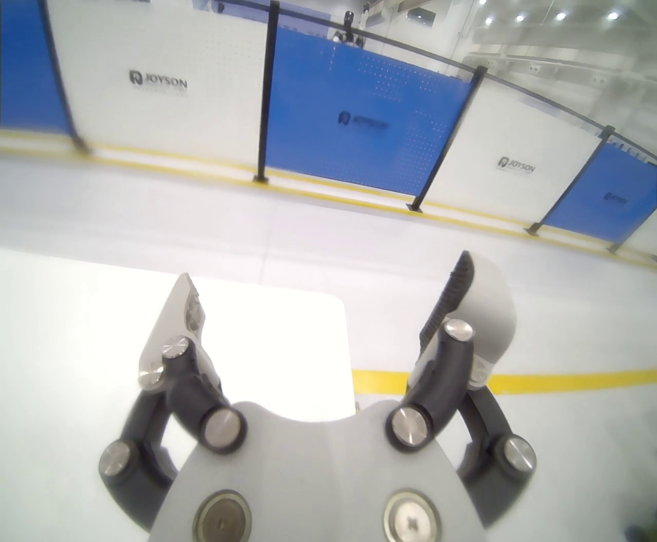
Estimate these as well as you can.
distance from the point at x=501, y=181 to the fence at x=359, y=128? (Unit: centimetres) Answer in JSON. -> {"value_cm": 147.8}
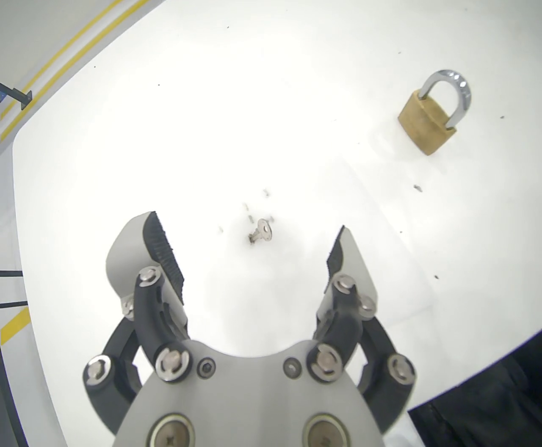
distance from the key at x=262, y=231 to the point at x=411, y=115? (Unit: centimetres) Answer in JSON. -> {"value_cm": 15.9}
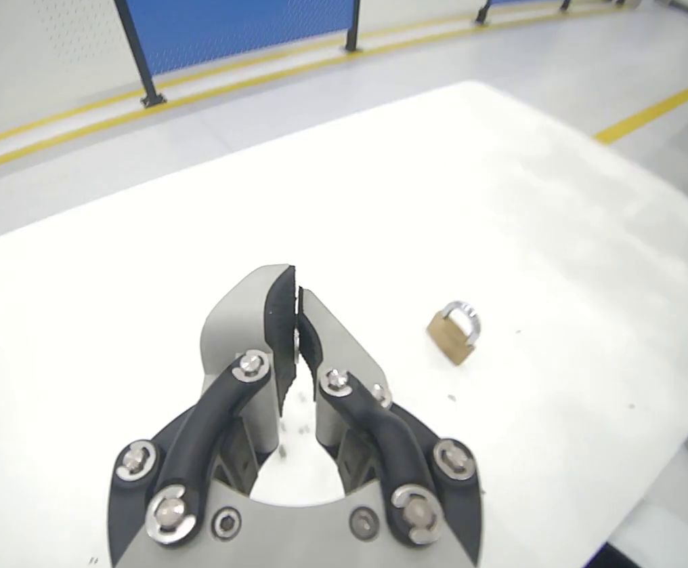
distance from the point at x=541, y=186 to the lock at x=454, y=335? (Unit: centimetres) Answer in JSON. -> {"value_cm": 32.1}
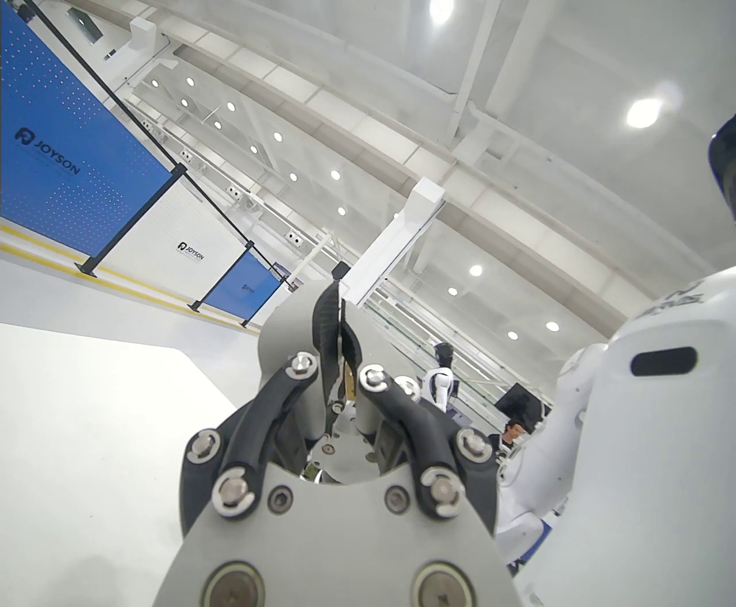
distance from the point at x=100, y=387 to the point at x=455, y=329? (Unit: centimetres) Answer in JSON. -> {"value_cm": 782.0}
